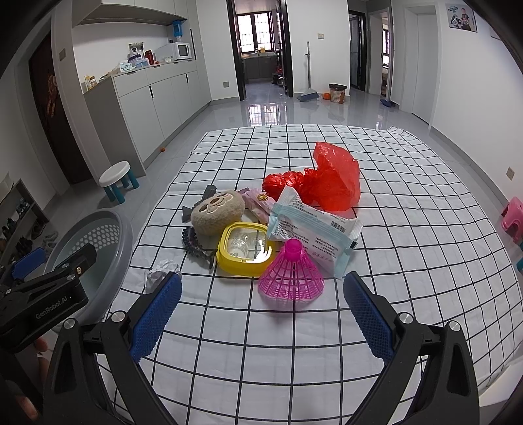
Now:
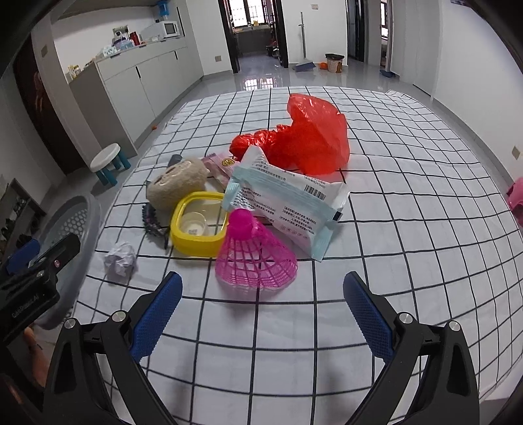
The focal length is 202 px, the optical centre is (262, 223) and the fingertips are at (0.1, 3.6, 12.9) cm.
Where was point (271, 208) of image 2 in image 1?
[306, 238]
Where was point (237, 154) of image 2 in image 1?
[269, 190]
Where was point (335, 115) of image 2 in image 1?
[351, 162]
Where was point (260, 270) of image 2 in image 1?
[296, 286]
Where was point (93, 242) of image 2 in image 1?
[127, 257]
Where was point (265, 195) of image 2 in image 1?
[301, 228]
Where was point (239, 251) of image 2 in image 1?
[279, 272]
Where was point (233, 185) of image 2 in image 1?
[273, 218]
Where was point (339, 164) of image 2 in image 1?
[353, 203]
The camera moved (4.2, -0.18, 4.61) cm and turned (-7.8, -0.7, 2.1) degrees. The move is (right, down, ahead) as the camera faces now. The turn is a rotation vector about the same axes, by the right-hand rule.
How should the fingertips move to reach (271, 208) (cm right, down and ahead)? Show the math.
In image 1: (306, 238)
Lens distortion: small
With the camera's turn undone = (306, 238) rotated by (7.8, 0.7, -2.1) degrees = (309, 209)
Parallax in x = 309 - 271 = 38 px
Pixels from centre = 309 - 262 = 47 px
Depth = (focal length × move right - pixels from centre × move ahead) / parallax = (202 × 4.2 - 47 × 4.61) / 38 = (848.4 - 216.67) / 38 = 631.73 / 38 = 16.6 cm
Right of the camera = (x - centre x) × depth / focal length = (271 - 262) × 16.6 / 202 = 0.7 cm
Down from the camera = (y - centre y) × depth / focal length = (208 - 223) × 16.6 / 202 = -1.2 cm
From the fingertips = (right, down, depth) - fingertips = (0.7, -1.2, 16.6) - (0.1, 3.6, 12.9) = (0.6, -4.8, 3.7) cm
Between the fingers? no
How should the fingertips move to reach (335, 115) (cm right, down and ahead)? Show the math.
In image 1: (351, 162)
Lens distortion: large, but it mostly cancels out here
With the camera's turn undone = (351, 162) rotated by (7.8, 0.7, -2.1) degrees = (356, 127)
Parallax in x = 356 - 335 = 21 px
Pixels from centre = 356 - 262 = 94 px
Depth = (focal length × move right - pixels from centre × move ahead) / parallax = (202 × 4.2 - 94 × 4.61) / 21 = (848.4 - 433.34) / 21 = 415.06 / 21 = 19.8 cm
Right of the camera ≈ 8.4 cm
Down from the camera ≈ -12.5 cm
From the fingertips = (right, down, depth) - fingertips = (8.4, -12.5, 19.8) - (0.1, 3.6, 12.9) = (8.3, -16.1, 6.9) cm
Between the fingers? no
